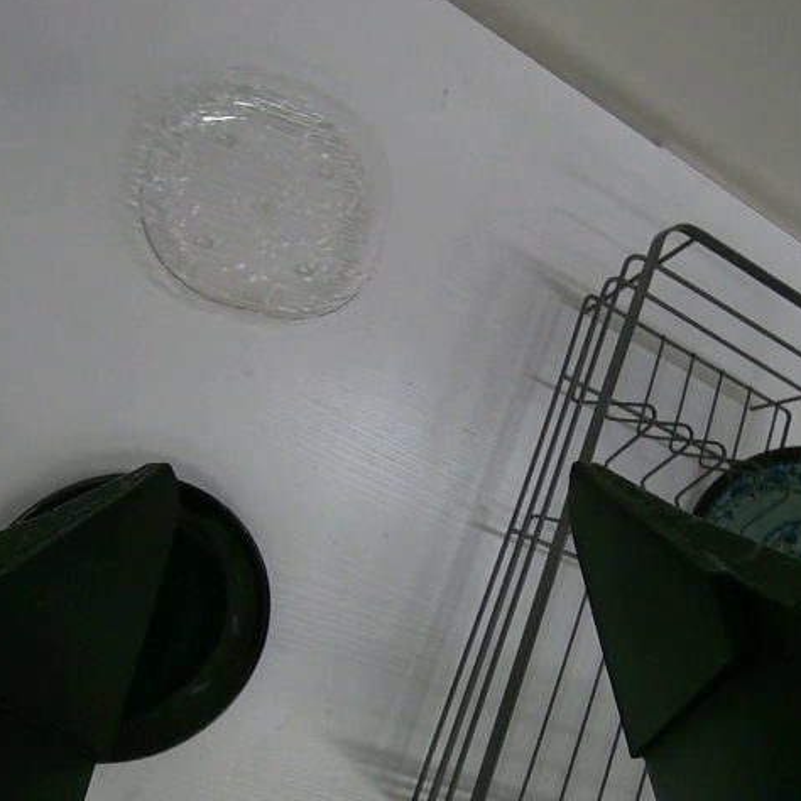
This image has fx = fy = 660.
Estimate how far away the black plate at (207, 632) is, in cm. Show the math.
Actual size ~ 12.6 cm
Edge pixels: (173, 745), (234, 516)
Size in pixels = sqrt((234 - 173)**2 + (745 - 516)**2) = 237 px
Distance from the camera = focal length * actual size / size in pixels = 660 * 12.6 / 237 = 35.1 cm
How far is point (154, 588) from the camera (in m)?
0.14
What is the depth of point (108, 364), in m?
0.37
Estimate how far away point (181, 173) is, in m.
0.39
